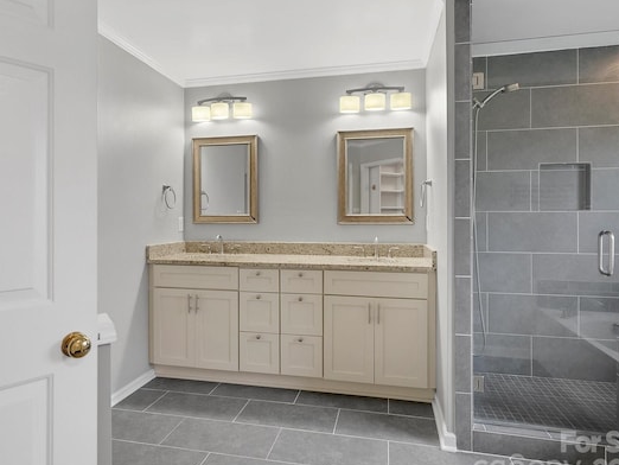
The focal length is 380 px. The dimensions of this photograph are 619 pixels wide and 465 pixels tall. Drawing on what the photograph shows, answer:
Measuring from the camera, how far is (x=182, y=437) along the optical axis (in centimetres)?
221

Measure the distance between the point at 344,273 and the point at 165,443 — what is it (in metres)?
1.46

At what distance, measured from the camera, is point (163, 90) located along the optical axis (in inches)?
123

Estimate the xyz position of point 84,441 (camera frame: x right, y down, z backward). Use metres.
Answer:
(-0.62, 0.58, -1.08)

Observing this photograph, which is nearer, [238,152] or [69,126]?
[69,126]

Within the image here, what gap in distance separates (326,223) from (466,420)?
1.73 metres

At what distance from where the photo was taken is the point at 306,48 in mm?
2768

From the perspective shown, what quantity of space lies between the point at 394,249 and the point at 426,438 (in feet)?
4.38

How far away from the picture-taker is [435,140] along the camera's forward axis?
2.49 meters

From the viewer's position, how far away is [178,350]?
9.65 ft

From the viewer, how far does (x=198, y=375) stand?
9.79 feet

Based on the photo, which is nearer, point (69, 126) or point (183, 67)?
point (69, 126)

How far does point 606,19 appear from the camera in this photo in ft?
7.75

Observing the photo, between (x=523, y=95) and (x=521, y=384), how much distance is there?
187 centimetres

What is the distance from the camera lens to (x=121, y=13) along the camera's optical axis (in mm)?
2249

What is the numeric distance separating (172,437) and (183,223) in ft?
5.92

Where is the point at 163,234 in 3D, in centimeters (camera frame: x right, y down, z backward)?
(-122, 1, -317)

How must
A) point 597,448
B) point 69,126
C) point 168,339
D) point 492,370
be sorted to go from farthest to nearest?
point 168,339 → point 492,370 → point 597,448 → point 69,126

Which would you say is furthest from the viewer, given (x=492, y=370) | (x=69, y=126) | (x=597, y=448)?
(x=492, y=370)

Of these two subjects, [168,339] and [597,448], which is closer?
[597,448]

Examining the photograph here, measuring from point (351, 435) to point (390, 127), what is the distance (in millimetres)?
2252

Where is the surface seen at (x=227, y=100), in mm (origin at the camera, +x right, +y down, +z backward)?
(-735, -1180, -3342)

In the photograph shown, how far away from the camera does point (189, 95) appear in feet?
11.4
